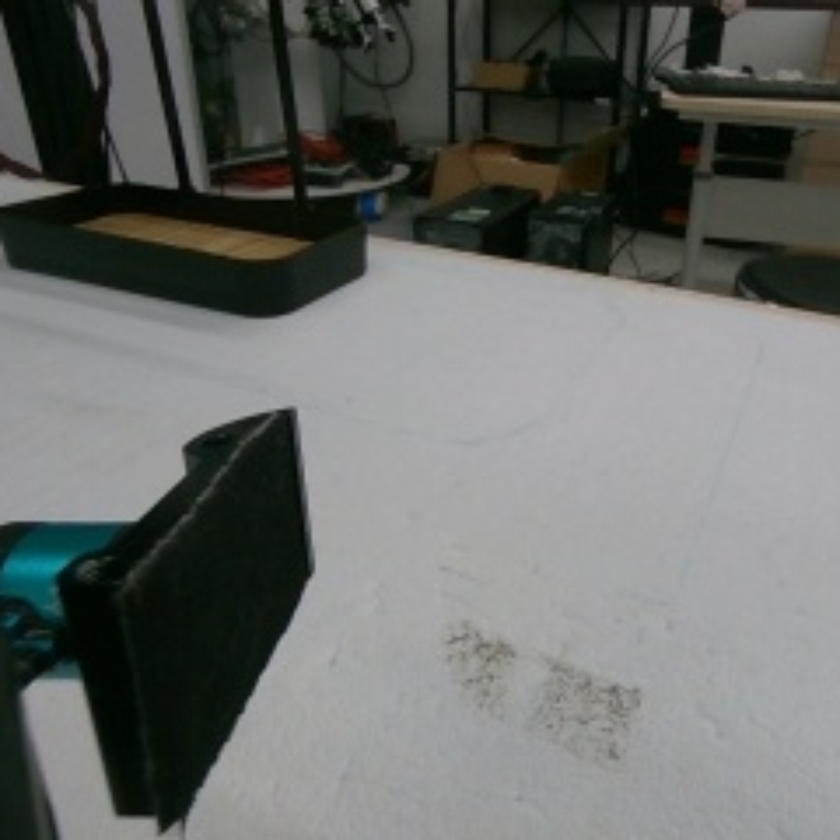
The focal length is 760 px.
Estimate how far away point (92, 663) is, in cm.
6.1
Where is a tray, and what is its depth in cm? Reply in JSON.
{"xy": [180, 264], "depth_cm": 38.2}
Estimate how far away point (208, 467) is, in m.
0.078
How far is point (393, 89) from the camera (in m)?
3.272
